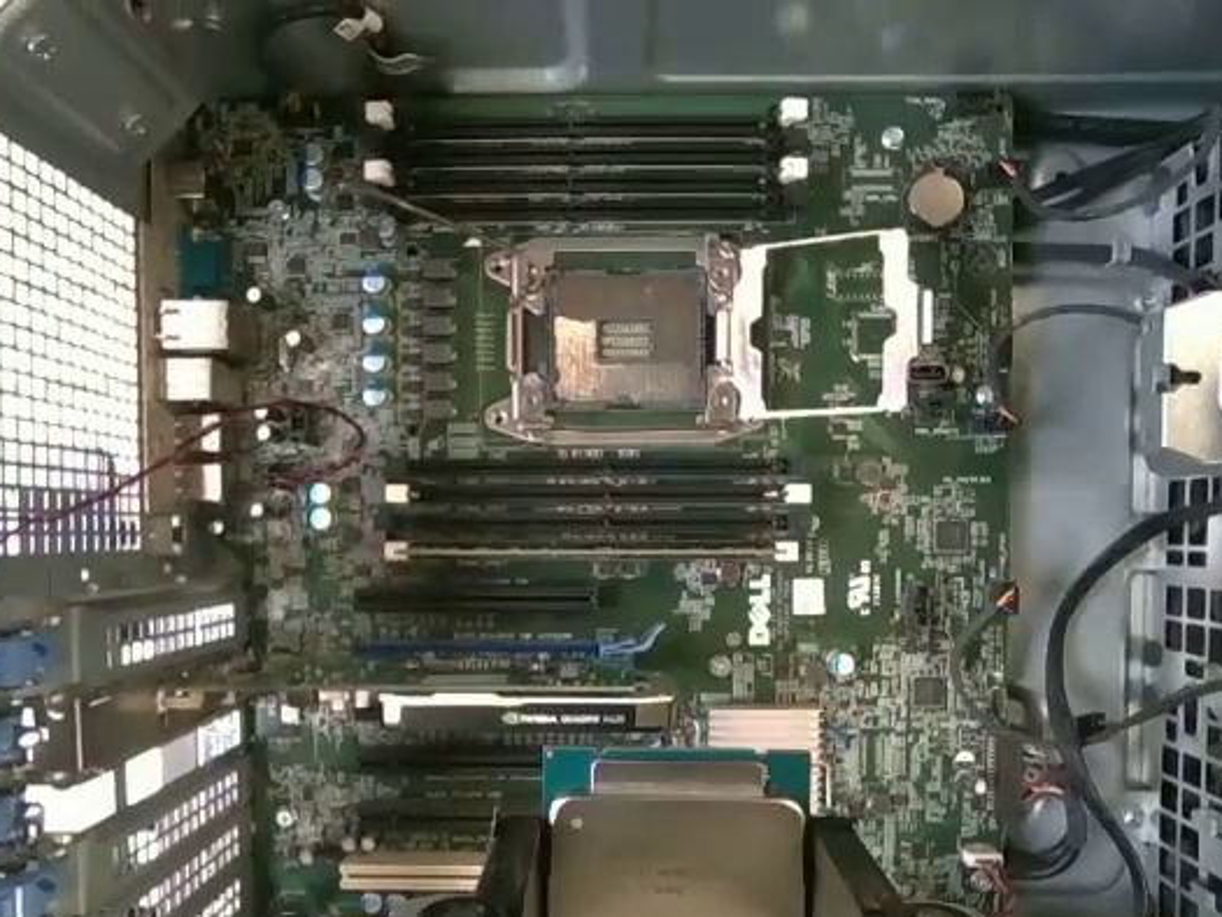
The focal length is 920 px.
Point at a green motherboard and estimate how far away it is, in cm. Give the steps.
Location: (657, 354)
Edge pixels: (255, 510), (1007, 499)
Apparent size = √((1007 - 255)² + (510 - 499)²) = 752 px
Real size ≈ 28.1 cm
Depth = focal length · real size / apparent size = 920 · 28.1 / 752 = 34.4 cm
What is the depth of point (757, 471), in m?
0.340
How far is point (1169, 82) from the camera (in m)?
0.333
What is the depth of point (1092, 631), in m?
0.362
